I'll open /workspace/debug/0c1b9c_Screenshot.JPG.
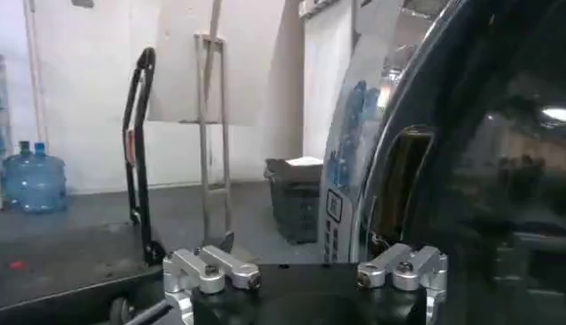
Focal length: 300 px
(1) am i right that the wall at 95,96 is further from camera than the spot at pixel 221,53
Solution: Yes.
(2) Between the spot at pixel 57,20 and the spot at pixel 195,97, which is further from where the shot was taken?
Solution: spot at pixel 57,20
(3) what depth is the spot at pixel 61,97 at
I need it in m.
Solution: 2.55
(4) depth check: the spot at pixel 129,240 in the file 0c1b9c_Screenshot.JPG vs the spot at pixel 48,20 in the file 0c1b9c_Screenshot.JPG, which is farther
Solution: spot at pixel 48,20 in the file 0c1b9c_Screenshot.JPG
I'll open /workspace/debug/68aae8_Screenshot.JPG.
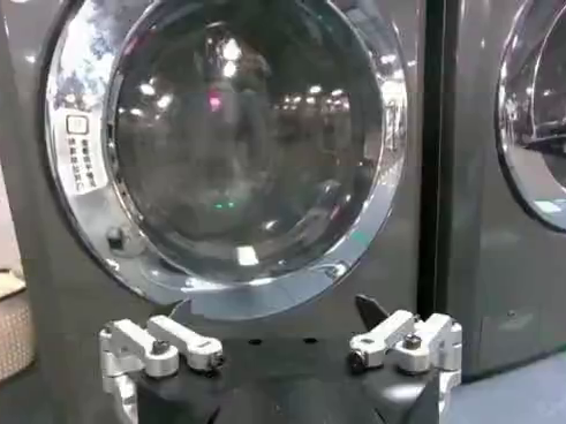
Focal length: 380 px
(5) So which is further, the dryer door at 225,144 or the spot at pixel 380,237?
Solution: spot at pixel 380,237
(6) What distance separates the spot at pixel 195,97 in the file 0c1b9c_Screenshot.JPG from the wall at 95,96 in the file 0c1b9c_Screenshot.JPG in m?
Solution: 1.93
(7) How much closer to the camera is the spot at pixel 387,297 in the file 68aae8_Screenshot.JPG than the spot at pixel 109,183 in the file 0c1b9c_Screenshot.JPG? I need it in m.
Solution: 1.98
